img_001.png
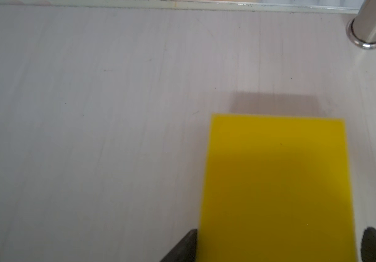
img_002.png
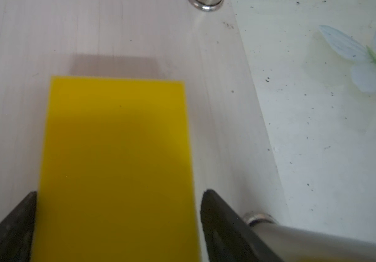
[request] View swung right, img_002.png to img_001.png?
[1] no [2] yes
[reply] [1]
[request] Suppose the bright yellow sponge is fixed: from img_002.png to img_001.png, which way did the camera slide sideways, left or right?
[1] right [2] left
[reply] [2]
